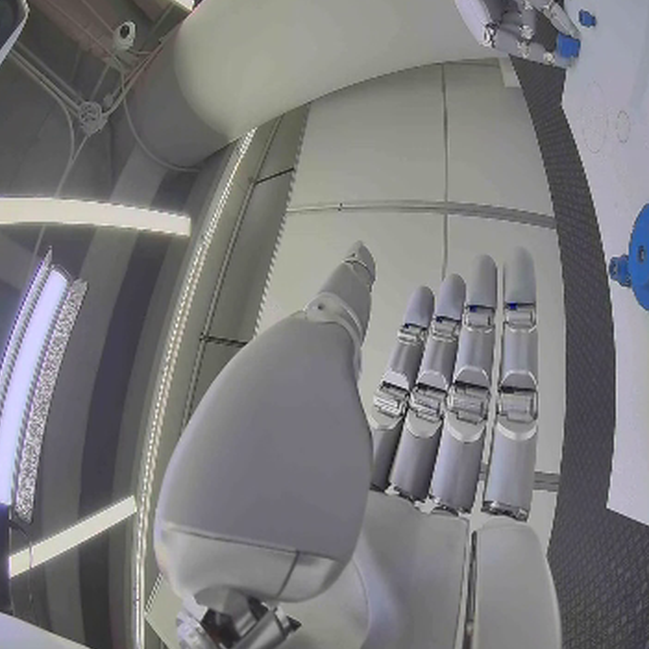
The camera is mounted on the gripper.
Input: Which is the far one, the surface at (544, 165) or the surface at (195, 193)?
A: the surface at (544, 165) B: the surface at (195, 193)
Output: B: the surface at (195, 193)
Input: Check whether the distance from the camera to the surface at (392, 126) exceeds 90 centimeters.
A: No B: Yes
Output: B: Yes
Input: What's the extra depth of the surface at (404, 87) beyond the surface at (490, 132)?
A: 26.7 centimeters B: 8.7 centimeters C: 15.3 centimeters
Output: A: 26.7 centimeters
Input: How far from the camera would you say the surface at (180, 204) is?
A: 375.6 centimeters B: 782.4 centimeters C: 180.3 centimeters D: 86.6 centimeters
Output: C: 180.3 centimeters
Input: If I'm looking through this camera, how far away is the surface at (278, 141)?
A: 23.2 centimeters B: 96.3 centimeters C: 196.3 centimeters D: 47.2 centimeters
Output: C: 196.3 centimeters
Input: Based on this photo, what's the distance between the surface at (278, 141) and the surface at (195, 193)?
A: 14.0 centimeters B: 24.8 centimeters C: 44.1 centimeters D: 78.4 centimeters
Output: D: 78.4 centimeters
